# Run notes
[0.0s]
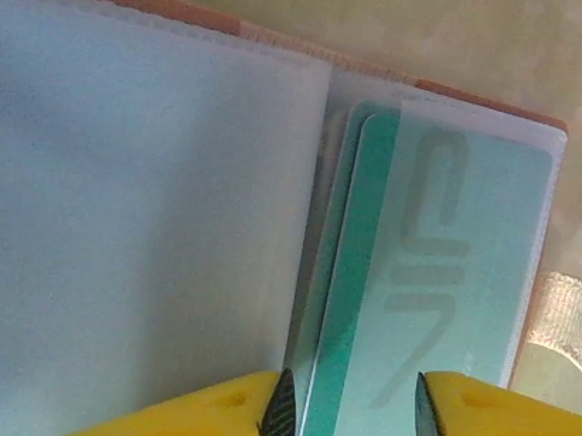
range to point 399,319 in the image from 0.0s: 109 mm
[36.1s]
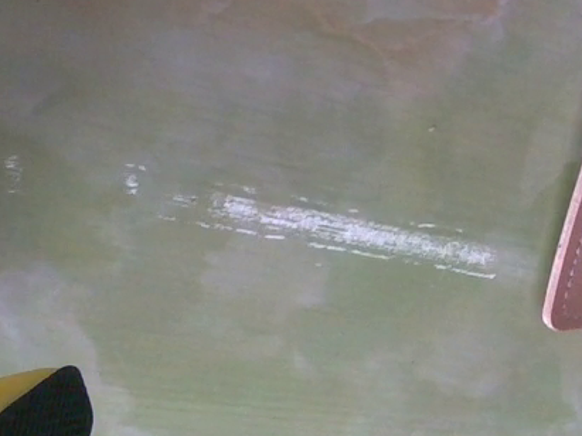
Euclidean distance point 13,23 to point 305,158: 56 mm
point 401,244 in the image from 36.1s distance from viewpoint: 123 mm
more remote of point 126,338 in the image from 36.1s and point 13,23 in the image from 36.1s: point 126,338 in the image from 36.1s
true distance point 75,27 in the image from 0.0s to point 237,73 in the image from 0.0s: 21 mm
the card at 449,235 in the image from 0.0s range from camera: 112 mm
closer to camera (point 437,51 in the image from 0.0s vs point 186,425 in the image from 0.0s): point 186,425 in the image from 0.0s
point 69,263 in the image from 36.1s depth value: 118 mm
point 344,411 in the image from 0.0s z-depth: 107 mm
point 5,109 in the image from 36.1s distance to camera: 103 mm
